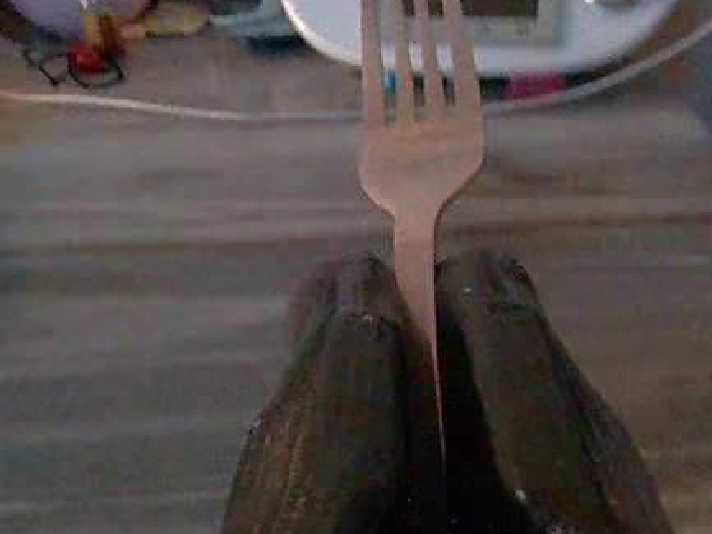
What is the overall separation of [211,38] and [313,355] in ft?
1.805

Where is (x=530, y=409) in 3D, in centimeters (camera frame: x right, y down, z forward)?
(1.6, 1.3, 6.3)

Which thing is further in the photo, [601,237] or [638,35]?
[638,35]

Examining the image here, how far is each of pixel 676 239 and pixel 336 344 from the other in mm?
255

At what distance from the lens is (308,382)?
68 mm

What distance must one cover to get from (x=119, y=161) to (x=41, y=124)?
3.74 inches

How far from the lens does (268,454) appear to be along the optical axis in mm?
64

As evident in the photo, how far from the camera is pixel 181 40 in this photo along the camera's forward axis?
0.569 meters

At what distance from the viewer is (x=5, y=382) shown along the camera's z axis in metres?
0.232

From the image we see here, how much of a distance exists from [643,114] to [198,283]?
0.284 m

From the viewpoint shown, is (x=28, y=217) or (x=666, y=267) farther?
(x=28, y=217)

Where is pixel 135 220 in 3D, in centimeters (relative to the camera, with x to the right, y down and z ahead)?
(-10.6, -2.2, 32.0)

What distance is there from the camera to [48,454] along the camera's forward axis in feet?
0.673

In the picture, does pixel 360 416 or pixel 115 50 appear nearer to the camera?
pixel 360 416

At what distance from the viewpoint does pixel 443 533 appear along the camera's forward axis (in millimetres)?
71

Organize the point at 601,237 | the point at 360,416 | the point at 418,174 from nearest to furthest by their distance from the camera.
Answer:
the point at 360,416, the point at 418,174, the point at 601,237

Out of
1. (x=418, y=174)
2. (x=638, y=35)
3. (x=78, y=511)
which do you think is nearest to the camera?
(x=418, y=174)

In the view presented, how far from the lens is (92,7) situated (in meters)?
0.503

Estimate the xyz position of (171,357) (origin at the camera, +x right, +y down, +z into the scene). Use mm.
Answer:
(-65, 32, 238)

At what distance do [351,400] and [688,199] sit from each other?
0.965 feet

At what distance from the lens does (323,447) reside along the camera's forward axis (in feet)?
0.198

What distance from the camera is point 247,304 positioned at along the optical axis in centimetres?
26.0

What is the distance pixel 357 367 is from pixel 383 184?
50 millimetres
